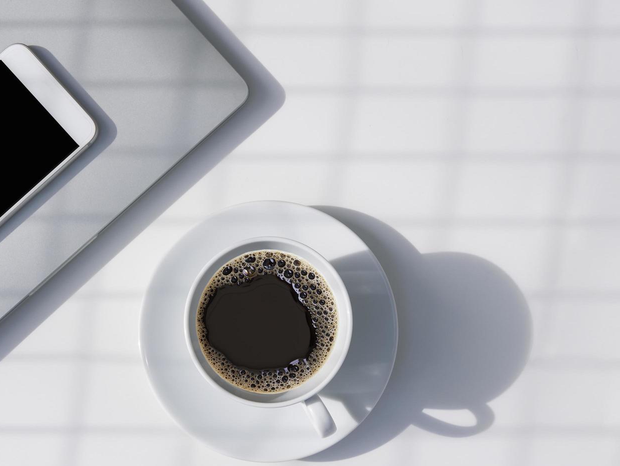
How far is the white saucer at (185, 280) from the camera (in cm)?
75.9
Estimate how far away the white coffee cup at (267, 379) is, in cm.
72.3
